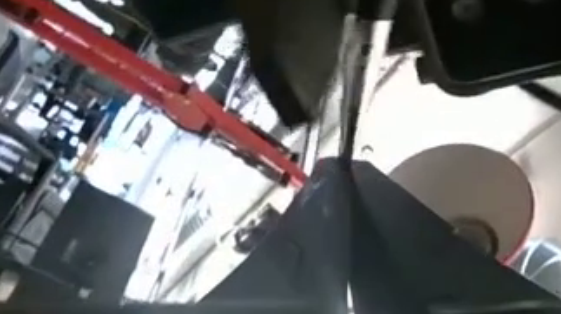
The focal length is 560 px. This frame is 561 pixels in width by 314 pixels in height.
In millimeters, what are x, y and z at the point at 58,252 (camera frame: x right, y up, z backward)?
(-986, -419, -2574)

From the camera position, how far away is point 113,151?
12.571ft

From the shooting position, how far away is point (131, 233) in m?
2.870

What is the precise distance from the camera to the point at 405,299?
66 millimetres

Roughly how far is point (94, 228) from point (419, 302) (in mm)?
2870

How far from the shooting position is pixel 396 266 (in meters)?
0.068

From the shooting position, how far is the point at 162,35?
0.154m

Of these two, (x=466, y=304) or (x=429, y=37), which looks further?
(x=429, y=37)

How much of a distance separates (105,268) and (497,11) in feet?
8.862

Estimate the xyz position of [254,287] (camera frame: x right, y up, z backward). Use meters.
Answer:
(-0.003, -0.014, -0.062)

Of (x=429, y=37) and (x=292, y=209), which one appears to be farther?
(x=429, y=37)

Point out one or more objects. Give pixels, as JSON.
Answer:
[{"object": "thin paintbrush", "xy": [360, 54]}]

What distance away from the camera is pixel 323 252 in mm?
70

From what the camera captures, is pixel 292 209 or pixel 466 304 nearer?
pixel 466 304

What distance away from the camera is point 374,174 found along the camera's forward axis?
9.7cm

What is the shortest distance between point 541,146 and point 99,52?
3.165 m

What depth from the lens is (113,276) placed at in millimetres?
2647

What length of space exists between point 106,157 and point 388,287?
12.808 feet
